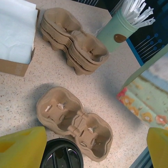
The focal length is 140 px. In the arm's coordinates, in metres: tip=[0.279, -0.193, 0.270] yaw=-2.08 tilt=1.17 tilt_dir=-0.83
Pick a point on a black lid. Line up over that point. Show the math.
Black lid: at (61, 154)
Where the gripper would land: (21, 159)
Error right in the image ≈ 0.042 m
Error up in the image ≈ 0.003 m
Image right, in the arm's axes = (cos(yaw), sin(yaw)) = (cos(-2.08), sin(-2.08)) = (-0.487, -0.873)
Image up, in the arm's axes = (-sin(yaw), cos(yaw)) = (0.873, -0.487)
Move = error right · image right + error up · image up = 0.042 · (-0.487, -0.873) + 0.003 · (0.873, -0.487) = (-0.018, -0.038) m
Target = tip + move = (0.279, -0.193) + (-0.018, -0.038) = (0.261, -0.231) m
Length of the move = √((-0.018)² + (-0.038)²) = 0.042 m
Lined up before moving (within 0.02 m)? 0.042 ≥ 0.02, so no
